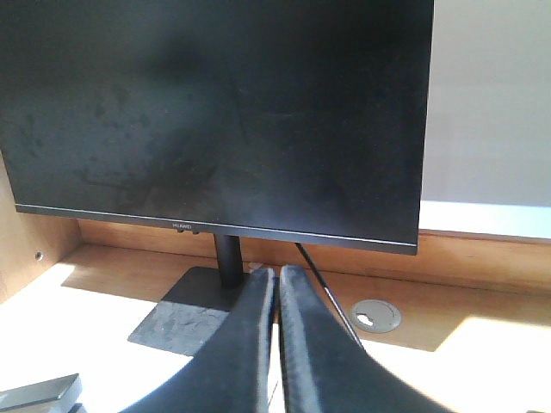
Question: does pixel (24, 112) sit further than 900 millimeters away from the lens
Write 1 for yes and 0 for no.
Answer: 0

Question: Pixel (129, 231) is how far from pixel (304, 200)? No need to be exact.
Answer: Estimated: 461 millimeters.

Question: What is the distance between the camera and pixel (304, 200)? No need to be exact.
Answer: The depth is 454 millimeters.

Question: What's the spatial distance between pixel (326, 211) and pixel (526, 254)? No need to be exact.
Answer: Looks like 318 millimeters.

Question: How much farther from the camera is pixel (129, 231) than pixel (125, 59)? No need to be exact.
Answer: Around 330 millimeters, I think.

